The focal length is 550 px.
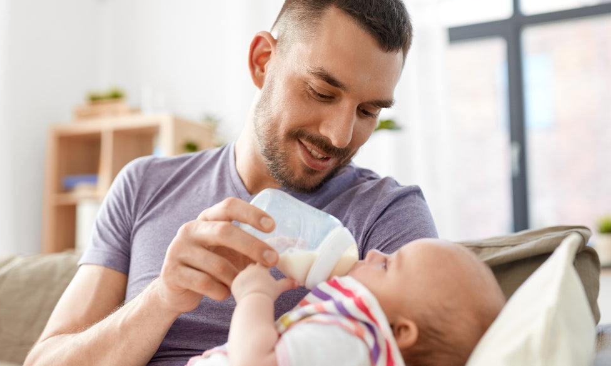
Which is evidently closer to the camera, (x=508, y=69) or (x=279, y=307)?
(x=279, y=307)

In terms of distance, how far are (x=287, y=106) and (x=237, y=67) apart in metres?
2.54

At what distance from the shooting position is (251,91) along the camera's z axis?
364 centimetres

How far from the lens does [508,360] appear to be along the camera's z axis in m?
0.65

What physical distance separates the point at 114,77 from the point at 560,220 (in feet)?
10.8

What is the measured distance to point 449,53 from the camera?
3640 millimetres

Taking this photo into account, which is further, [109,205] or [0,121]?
[0,121]

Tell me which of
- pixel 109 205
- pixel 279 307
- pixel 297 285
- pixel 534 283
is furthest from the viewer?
pixel 109 205

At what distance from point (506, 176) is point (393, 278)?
2885 millimetres

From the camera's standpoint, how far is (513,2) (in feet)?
11.3

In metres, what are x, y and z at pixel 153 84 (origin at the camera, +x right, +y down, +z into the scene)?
(-1.13, -0.74, 4.09)

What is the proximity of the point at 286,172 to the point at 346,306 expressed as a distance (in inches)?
24.2

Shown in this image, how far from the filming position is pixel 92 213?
132 inches

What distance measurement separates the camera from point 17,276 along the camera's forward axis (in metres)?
1.57

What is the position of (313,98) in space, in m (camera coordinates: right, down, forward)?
(0.02, -0.19, 1.27)

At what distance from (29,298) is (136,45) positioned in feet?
9.87

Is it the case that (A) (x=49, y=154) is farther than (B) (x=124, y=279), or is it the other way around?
(A) (x=49, y=154)

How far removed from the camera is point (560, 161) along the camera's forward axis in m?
3.35

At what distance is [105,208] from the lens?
1.41 metres

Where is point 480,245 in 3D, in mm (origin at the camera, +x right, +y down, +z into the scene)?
(414, 147, 1300)

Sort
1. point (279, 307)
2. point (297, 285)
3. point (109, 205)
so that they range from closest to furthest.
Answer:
point (297, 285)
point (279, 307)
point (109, 205)

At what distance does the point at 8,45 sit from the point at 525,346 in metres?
3.70

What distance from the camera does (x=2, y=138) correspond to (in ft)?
11.3
